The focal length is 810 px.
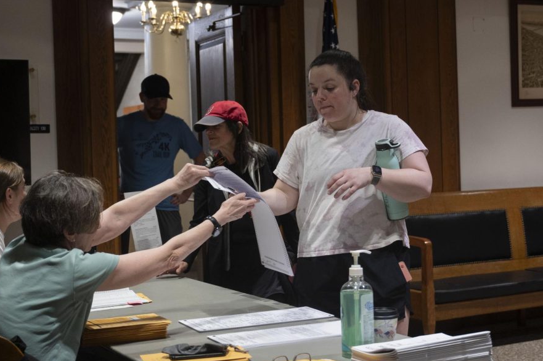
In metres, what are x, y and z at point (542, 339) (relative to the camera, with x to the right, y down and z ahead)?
(1.96, 1.15, 5.83)

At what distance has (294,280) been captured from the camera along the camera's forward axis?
300 cm

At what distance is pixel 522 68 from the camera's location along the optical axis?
22.9 feet

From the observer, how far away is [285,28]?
19.7ft

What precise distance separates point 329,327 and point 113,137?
328 cm

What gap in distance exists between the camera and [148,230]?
3836mm

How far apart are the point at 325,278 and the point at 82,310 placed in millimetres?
914

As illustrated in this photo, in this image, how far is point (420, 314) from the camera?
528 centimetres

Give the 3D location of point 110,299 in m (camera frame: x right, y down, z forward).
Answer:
(-0.64, 0.48, 3.23)

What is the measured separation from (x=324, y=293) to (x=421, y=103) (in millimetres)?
3856

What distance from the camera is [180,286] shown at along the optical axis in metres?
3.54

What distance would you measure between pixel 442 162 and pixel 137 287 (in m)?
3.58

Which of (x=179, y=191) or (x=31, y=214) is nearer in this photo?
(x=31, y=214)

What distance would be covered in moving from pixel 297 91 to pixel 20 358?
4379 millimetres

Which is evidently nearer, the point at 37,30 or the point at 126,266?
the point at 126,266

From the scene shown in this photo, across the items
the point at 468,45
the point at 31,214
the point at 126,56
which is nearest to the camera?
the point at 31,214

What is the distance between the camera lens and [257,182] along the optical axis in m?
3.80

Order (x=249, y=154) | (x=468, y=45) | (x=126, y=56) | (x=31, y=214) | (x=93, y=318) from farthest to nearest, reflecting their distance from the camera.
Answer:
(x=126, y=56) → (x=468, y=45) → (x=249, y=154) → (x=93, y=318) → (x=31, y=214)

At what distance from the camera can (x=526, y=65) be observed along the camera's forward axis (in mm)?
7002

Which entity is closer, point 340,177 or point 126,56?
point 340,177

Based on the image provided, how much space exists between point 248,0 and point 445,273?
2.46 metres

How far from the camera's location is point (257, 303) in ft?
9.76

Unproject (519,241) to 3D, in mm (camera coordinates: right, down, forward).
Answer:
(1952, 482, 6337)
